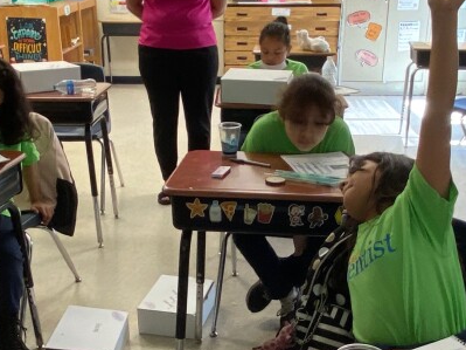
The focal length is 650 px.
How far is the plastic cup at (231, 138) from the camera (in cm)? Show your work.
Edge pixels: (229, 121), (229, 156)
Real size ~ 11.0 cm
Size in pixels = 156 - 121 = 35 px
Depth = focal length * real size / size in pixels = 650 * 11.0 / 35 = 204.3 cm
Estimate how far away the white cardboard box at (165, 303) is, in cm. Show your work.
Edge pixels: (137, 306), (213, 306)
Real size ~ 28.1 cm
Size in pixels = 213 - 137 = 76 px
Depth = focal length * real size / size in pixels = 650 * 28.1 / 76 = 240.3 cm
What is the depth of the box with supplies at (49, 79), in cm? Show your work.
Edge pixels: (20, 78), (80, 72)
Real size ~ 29.7 cm
Size in pixels = sqrt((80 - 20)**2 + (78 - 72)**2) = 60 px
Depth = focal length * real size / size in pixels = 650 * 29.7 / 60 = 321.8 cm
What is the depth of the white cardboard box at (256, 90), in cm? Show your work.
Edge pixels: (220, 79), (289, 82)
Real size ~ 29.4 cm
Size in pixels = sqrt((289 - 220)**2 + (82 - 79)**2) = 69 px
Depth = focal length * real size / size in pixels = 650 * 29.4 / 69 = 277.0 cm
